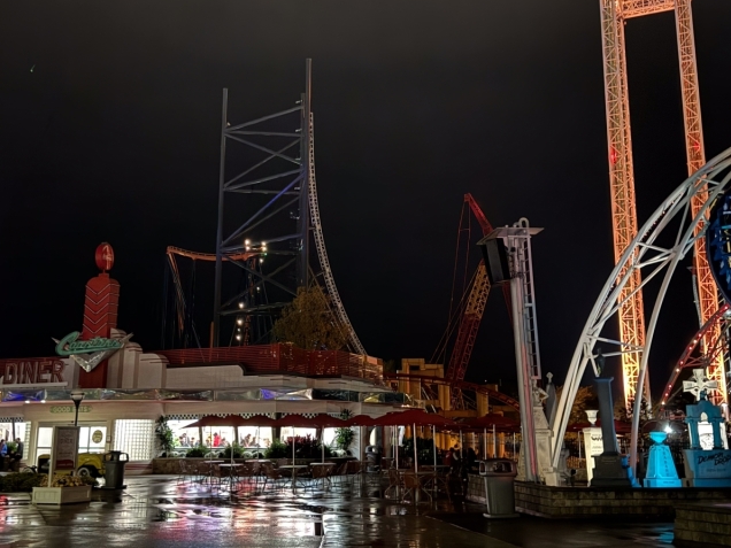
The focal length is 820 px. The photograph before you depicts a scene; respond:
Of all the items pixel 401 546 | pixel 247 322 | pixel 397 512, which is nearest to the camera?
pixel 401 546

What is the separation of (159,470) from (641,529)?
28296 millimetres

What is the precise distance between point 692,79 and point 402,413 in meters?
49.3

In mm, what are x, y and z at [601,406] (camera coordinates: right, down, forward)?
(5502, 3078, 19300)

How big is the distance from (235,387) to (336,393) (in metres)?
4.97

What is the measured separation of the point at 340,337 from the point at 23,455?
2061cm

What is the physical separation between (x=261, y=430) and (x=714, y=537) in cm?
3034

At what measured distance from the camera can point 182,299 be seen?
7273 centimetres

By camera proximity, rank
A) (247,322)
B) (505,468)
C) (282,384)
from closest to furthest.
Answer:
1. (505,468)
2. (282,384)
3. (247,322)

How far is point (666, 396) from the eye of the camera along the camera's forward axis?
43.9 meters

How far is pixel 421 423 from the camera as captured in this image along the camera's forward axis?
24.3m

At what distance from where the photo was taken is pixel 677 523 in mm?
12934

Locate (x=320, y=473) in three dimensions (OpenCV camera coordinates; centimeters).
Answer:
(-183, 805, 3333)

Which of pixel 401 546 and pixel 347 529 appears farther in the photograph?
pixel 347 529

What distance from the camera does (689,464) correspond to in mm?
20990

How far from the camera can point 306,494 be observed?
24.2 meters

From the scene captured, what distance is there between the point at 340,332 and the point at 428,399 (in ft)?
37.2

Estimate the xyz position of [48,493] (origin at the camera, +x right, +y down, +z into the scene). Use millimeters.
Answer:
(-7746, 5365, 20200)

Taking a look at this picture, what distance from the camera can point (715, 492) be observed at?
17.4m

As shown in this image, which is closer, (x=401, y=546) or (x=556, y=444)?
(x=401, y=546)

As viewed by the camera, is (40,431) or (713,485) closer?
(713,485)

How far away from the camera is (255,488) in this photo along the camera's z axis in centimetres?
2722

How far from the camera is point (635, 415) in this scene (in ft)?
66.5
